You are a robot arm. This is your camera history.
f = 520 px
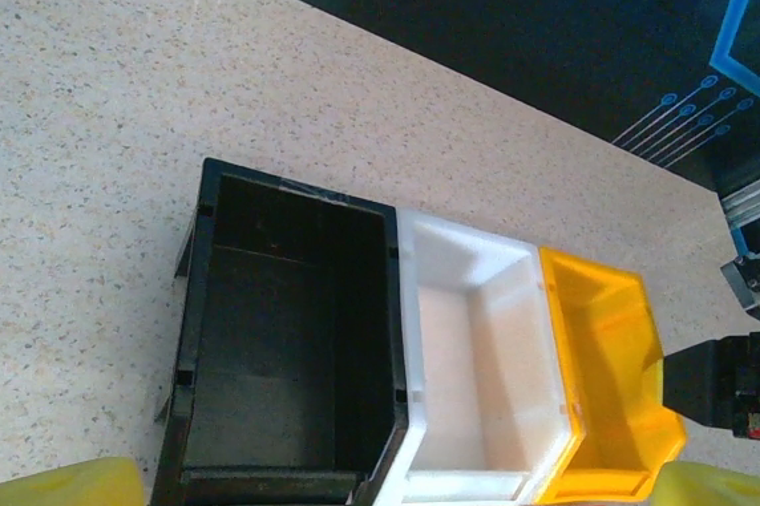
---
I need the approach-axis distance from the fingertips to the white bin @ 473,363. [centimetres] 27.2
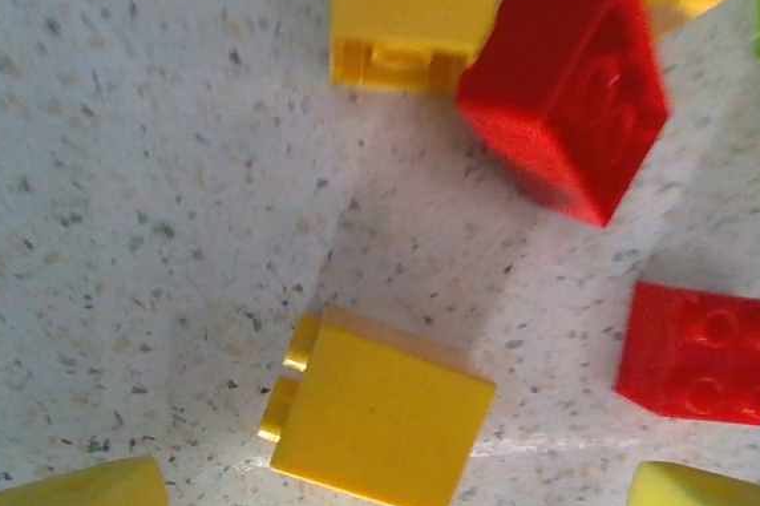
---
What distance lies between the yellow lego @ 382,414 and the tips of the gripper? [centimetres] 1.5
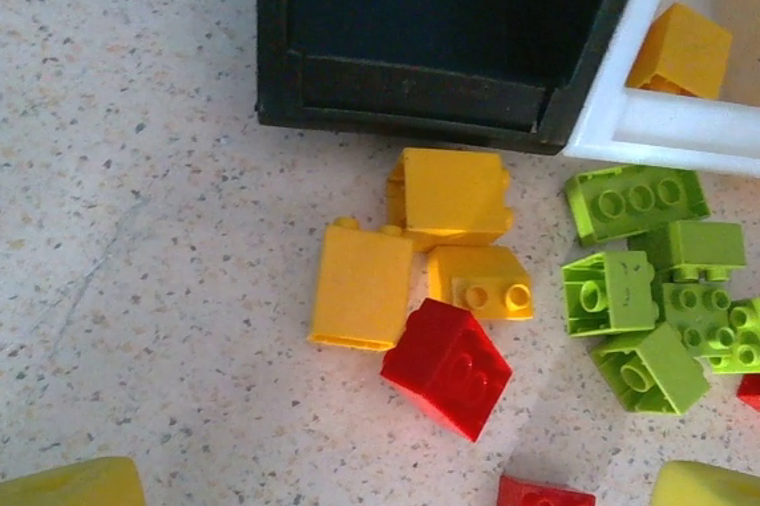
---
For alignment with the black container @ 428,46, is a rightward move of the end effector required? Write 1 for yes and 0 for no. 1
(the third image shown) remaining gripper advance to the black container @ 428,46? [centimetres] 18.9
